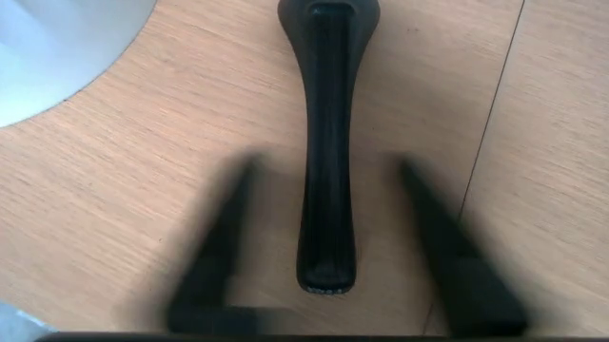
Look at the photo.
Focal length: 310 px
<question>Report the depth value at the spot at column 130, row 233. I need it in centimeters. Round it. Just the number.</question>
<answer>14</answer>
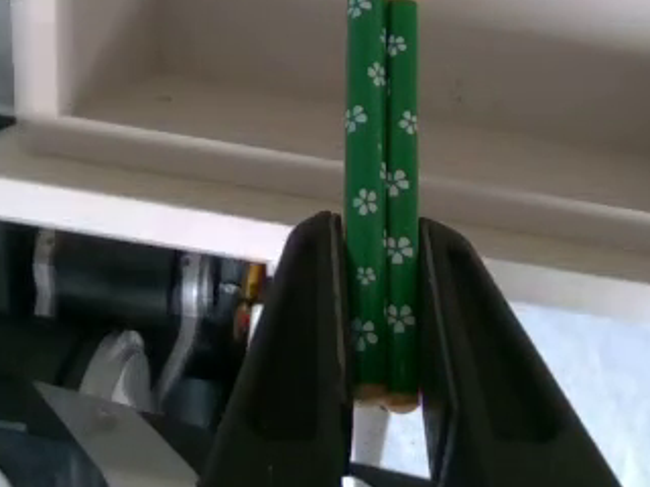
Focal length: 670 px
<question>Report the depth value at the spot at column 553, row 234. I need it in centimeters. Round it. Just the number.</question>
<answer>29</answer>
